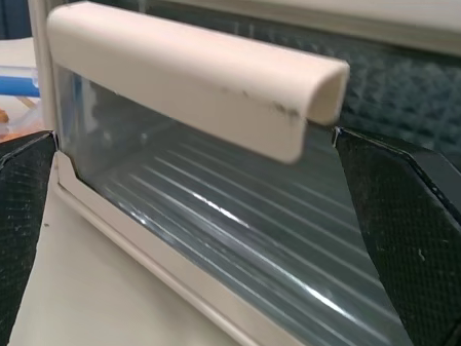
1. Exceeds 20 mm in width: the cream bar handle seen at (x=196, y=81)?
yes
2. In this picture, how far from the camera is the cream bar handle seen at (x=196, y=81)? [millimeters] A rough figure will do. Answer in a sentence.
The camera is 134 mm from the cream bar handle seen at (x=196, y=81).
